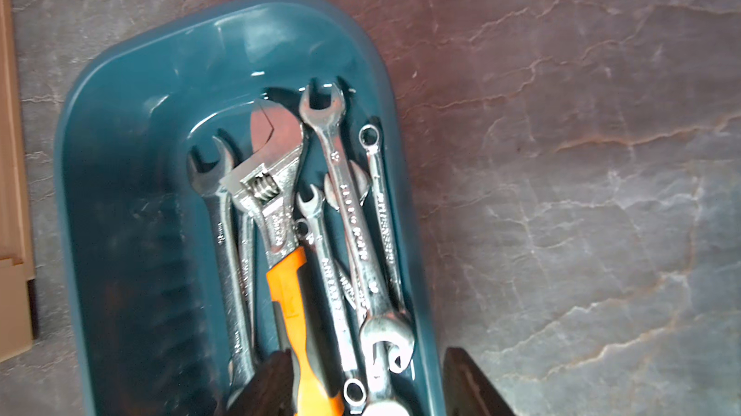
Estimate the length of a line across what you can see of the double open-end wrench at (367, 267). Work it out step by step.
Physical span ≈ 14.0 cm
Edges: (326, 108), (393, 364)
Span in the image = sqrt((393 - 326)^2 + (364 - 108)^2) = 265 px
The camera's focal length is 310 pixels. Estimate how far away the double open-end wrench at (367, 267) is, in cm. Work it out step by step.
Distance = focal length * physical span / span in the image = 310 * 14.0 / 265 = 16.4 cm
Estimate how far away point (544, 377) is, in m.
0.161
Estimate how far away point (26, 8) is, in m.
0.242
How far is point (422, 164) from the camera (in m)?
0.173
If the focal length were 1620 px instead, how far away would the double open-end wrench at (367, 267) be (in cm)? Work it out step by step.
Distance = focal length * physical span / span in the image = 1620 * 14.0 / 265 = 85.6 cm
